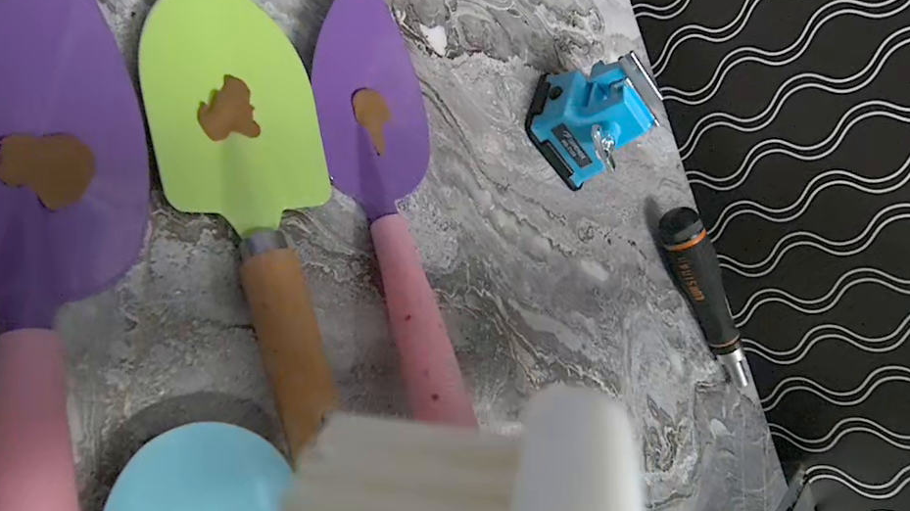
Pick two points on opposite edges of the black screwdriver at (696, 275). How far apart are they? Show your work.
Actual span: about 15.4 cm
Edges: (674, 208), (731, 380)
Apparent span = sqrt((731 - 674)^2 + (380 - 208)^2) = 181 px
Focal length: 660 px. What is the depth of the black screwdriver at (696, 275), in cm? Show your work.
Distance from the camera = focal length * actual span / apparent span = 660 * 15.4 / 181 = 56.2 cm
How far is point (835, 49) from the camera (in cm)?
54.2
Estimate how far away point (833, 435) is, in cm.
60.4
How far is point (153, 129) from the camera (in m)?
0.242
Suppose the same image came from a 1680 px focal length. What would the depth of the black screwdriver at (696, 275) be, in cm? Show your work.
Distance from the camera = focal length * actual span / apparent span = 1680 * 15.4 / 181 = 142.9 cm
